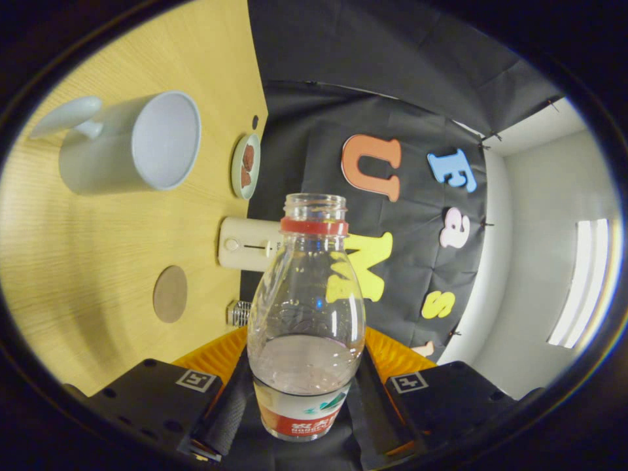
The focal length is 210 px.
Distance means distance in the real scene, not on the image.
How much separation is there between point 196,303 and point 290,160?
664 mm

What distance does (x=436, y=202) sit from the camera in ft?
3.069

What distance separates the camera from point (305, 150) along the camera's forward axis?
786mm

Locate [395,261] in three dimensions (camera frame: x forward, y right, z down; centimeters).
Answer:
(91.2, 36.8, 13.4)

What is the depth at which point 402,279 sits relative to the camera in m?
0.930

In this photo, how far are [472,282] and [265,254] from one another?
1.295 m

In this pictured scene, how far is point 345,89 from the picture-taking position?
2.611 feet

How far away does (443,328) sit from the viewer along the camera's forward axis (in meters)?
1.040

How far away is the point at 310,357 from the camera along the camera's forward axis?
0.263 feet

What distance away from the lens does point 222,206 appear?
45.8cm

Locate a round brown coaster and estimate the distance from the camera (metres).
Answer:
[171, 294], 0.236 metres

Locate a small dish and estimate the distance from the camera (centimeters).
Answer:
(245,166), 51.4 centimeters

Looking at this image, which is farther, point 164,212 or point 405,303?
point 405,303

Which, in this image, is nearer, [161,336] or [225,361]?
[225,361]

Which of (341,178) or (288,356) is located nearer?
(288,356)

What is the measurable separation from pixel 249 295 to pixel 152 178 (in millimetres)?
786

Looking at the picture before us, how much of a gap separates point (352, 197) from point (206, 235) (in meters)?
0.615

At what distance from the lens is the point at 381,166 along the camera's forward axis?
85.9 cm

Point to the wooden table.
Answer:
[96,314]

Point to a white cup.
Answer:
(133, 143)

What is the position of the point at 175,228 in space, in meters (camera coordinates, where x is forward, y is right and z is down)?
(0.251, -0.190, -0.013)

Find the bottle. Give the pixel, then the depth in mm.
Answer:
(305, 314), 86 mm
